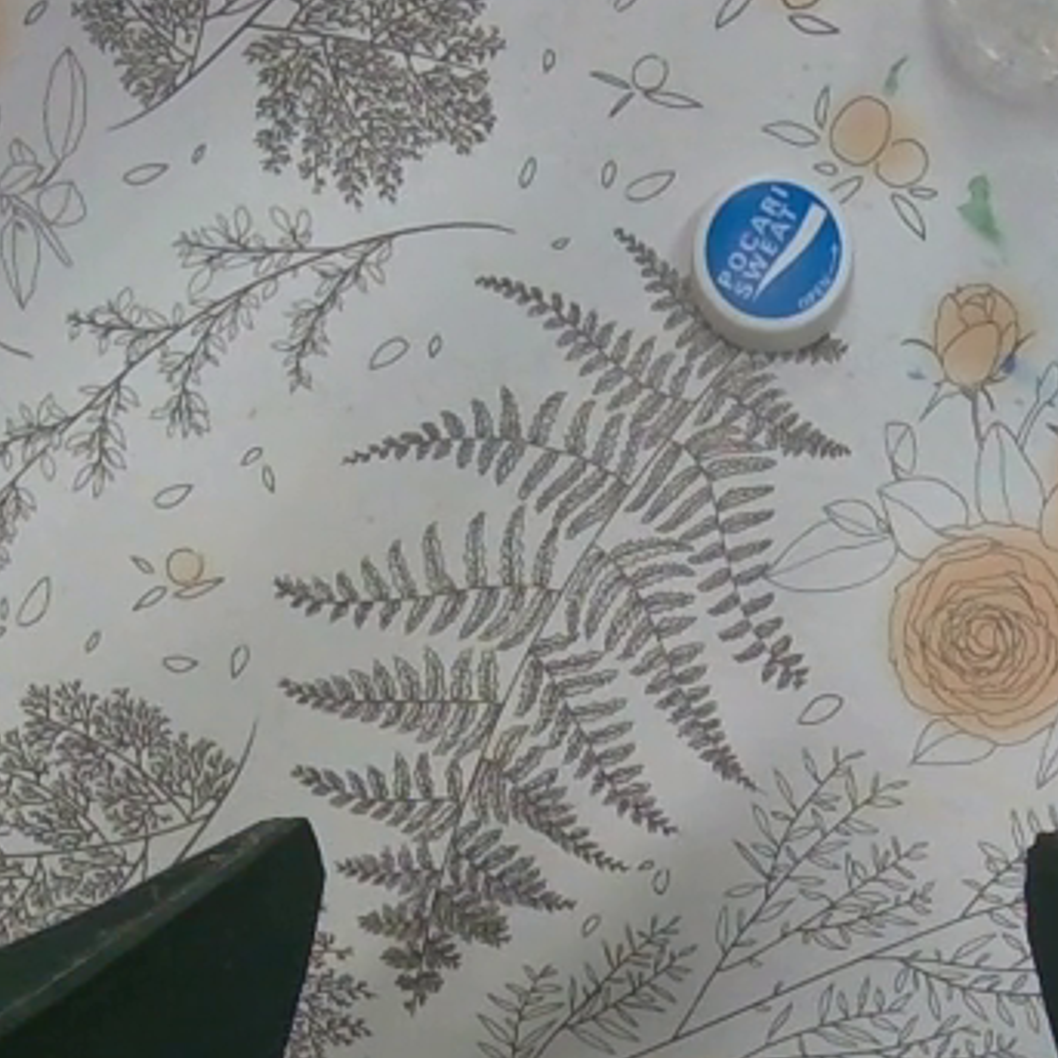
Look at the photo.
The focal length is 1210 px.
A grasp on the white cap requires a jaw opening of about 2.8 cm.
